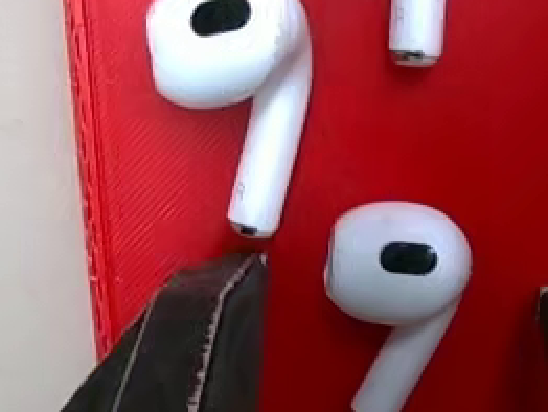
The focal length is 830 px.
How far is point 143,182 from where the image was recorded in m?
0.102

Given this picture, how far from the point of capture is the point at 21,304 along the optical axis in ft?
0.352

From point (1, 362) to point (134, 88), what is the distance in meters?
0.040

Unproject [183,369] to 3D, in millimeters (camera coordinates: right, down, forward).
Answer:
(-8, 15, 78)

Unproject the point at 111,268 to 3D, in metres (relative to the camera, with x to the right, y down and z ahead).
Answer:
(-0.020, 0.008, 0.105)

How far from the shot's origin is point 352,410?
106mm

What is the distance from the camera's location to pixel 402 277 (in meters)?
0.094

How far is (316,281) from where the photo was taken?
0.105 metres

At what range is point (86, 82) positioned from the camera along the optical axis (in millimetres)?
99

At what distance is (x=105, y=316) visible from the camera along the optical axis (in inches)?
4.16

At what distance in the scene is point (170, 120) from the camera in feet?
0.329

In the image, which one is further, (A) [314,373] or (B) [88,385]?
(A) [314,373]

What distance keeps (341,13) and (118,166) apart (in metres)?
0.032

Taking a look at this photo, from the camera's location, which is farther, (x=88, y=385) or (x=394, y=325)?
(x=394, y=325)

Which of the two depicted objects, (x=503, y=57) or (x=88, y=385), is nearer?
(x=88, y=385)

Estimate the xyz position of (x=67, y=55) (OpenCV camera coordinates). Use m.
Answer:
(-0.024, -0.018, 0.101)

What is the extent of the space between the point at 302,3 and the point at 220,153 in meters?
0.020

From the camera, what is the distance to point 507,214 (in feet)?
0.340

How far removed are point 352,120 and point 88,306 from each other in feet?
0.135
